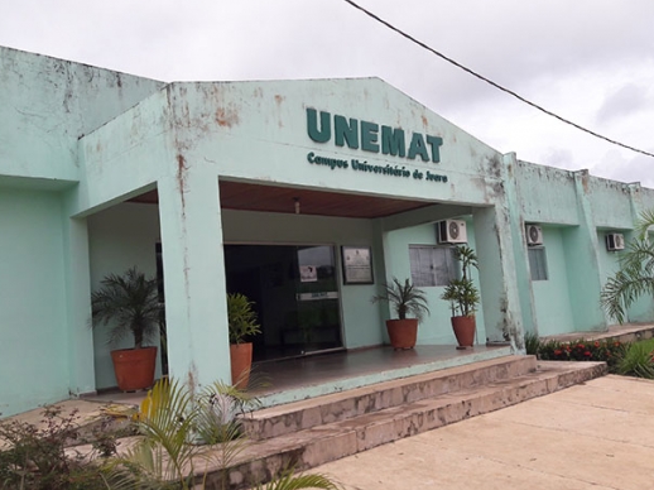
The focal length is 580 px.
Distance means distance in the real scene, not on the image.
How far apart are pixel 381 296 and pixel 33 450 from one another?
767 centimetres

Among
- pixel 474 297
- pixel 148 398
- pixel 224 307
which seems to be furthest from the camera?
pixel 474 297

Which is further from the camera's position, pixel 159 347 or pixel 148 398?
pixel 159 347

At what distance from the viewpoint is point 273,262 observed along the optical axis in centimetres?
972

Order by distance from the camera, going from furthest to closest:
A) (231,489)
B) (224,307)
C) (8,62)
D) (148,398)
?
(8,62)
(224,307)
(231,489)
(148,398)

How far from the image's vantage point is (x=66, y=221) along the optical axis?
7211mm

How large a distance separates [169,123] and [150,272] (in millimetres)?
3066

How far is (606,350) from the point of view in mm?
9416

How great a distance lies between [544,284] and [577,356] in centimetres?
475

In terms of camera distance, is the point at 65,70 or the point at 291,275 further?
the point at 291,275

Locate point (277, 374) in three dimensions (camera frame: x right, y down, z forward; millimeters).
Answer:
(-645, 1673, 7498)

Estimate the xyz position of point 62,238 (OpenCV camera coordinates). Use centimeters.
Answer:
(-331, -9, 726)

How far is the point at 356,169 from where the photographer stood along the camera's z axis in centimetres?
713

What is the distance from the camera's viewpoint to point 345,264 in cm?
1059

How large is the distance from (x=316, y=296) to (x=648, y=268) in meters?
5.75

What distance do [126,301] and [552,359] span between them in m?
7.00

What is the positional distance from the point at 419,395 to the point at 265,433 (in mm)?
2258

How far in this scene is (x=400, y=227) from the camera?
1079cm

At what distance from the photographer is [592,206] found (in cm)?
1498

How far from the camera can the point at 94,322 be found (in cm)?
713

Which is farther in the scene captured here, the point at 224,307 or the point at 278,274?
the point at 278,274

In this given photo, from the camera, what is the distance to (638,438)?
5.67 meters

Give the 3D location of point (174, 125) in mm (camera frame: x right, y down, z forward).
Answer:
(-1431, -1122, 5452)
